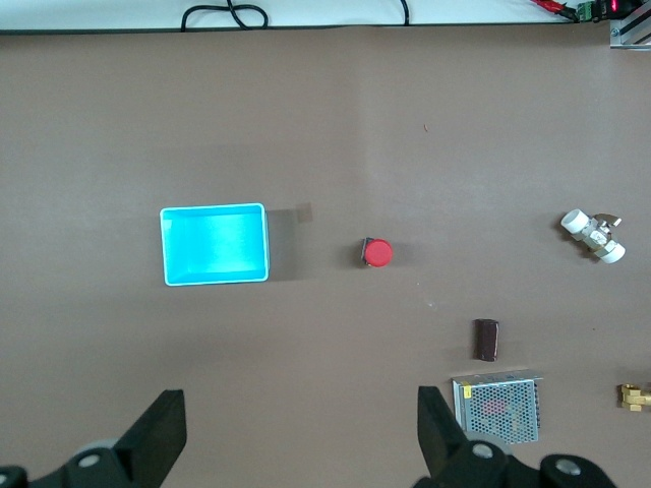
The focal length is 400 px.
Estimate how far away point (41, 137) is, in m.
0.602
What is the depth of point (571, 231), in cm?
60.0
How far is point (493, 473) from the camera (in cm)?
9.5
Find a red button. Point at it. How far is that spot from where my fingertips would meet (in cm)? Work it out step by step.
Where the fingertips would meet: at (303, 397), depth ≈ 16.4 cm
Red button: at (378, 253), depth ≈ 54.2 cm
Forward = object depth - fingertip depth = 54.2 - 16.4 = 37.8 cm
Right of the fingertips ≈ 7.9 cm
Down from the fingertips ≈ -5.5 cm
Straight-line distance = √(forward² + right² + down²) = √(37.8² + 7.9² + (-5.5)²) = 39.0 cm
